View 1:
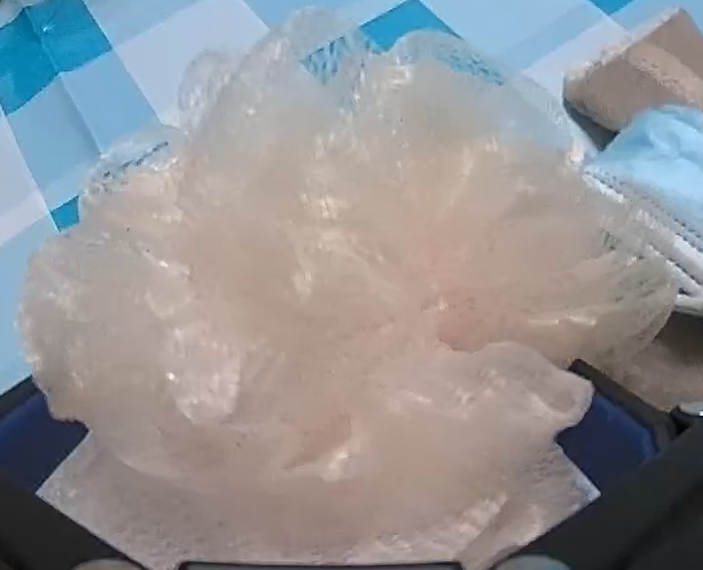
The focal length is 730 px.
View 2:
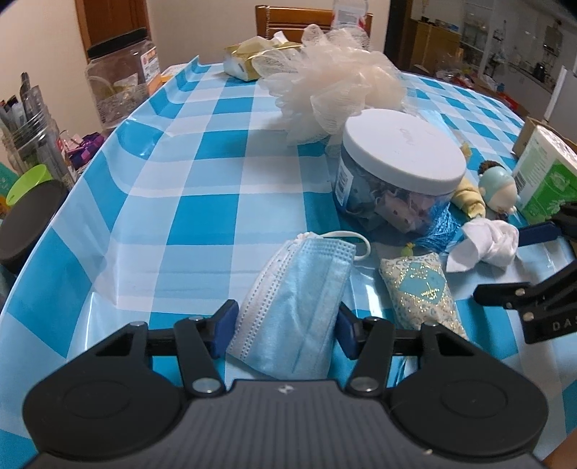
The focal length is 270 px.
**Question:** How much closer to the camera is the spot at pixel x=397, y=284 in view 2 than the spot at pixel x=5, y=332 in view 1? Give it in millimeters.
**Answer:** 65 millimetres.

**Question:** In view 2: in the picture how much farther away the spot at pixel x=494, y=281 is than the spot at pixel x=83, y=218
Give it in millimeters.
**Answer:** 38 millimetres.

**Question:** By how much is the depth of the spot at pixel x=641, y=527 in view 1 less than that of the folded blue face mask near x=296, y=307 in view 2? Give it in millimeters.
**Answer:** 59 millimetres.

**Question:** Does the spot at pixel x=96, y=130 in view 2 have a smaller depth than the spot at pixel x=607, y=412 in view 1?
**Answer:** No.

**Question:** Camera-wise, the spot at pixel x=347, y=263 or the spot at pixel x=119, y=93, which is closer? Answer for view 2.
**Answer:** The spot at pixel x=347, y=263.

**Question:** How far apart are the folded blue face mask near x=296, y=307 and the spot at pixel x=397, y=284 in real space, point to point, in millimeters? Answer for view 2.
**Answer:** 74 millimetres.

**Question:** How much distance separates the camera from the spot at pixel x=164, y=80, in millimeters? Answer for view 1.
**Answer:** 266 millimetres.

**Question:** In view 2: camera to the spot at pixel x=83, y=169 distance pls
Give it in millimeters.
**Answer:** 258 millimetres.

